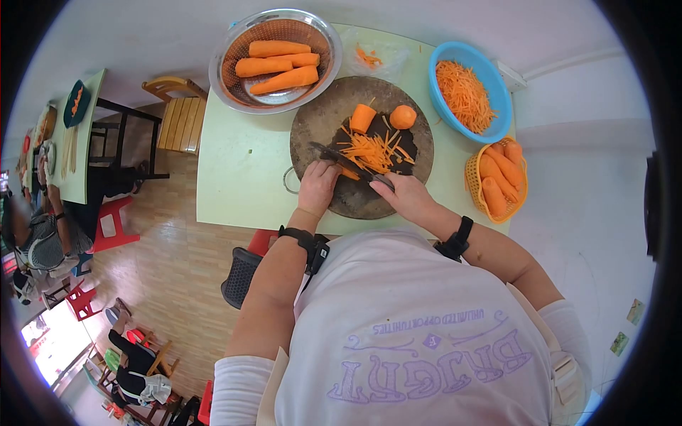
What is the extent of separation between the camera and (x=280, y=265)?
32.9 cm

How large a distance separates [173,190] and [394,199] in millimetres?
1383

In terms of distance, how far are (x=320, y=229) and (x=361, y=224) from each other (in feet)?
0.333

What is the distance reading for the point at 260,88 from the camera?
17.65 inches

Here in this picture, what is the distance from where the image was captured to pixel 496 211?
1.539 feet

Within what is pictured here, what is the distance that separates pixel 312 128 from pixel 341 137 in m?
0.068

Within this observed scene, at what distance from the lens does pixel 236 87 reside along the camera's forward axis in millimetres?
445

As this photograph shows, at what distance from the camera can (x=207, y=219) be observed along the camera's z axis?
0.504m

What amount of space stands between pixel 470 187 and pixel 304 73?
53.0 centimetres

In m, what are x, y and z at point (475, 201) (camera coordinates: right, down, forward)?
(0.423, -0.014, 0.528)

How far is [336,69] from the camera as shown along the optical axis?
389 millimetres

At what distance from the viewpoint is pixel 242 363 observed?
0.551 feet

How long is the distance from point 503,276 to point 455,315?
7.07 inches

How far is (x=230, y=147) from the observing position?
48.9 cm

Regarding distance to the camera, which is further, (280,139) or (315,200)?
(280,139)

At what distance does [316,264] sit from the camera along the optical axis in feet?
1.371

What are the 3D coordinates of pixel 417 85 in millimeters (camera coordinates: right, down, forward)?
(236, -322, 481)

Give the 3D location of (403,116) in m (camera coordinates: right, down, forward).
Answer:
(0.159, -0.192, 0.418)

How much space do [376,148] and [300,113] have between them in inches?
7.40
